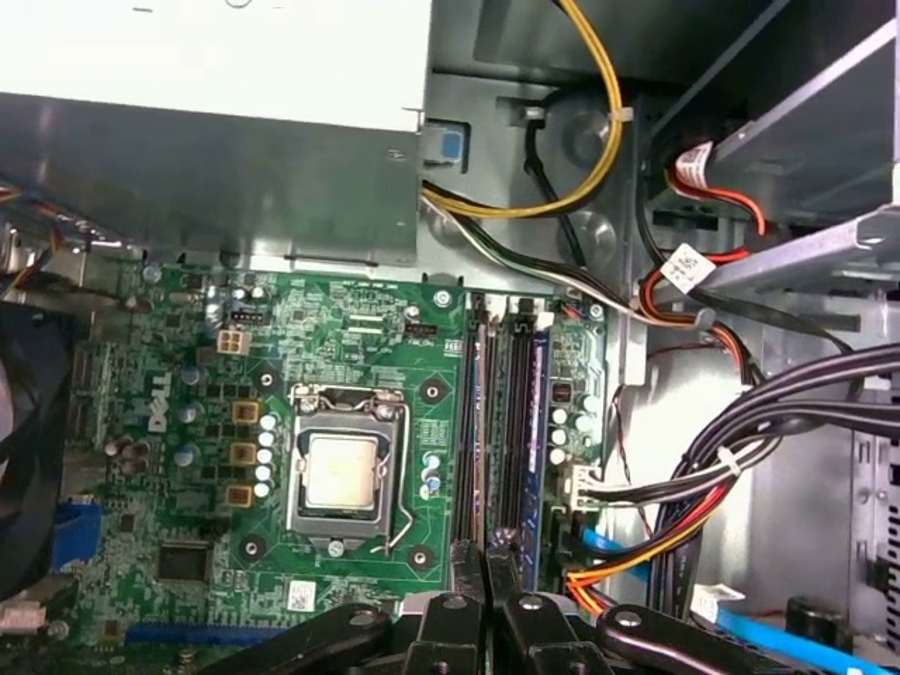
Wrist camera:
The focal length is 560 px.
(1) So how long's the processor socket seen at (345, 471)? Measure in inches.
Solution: 2.8 inches.
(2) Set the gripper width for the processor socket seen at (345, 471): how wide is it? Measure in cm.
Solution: 4.5 centimeters.
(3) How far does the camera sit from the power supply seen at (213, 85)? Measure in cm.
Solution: 11.6 centimeters.
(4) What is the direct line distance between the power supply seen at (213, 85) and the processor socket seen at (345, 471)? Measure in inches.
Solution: 6.7 inches.
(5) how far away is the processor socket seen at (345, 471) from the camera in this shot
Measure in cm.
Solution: 24.5 centimeters.
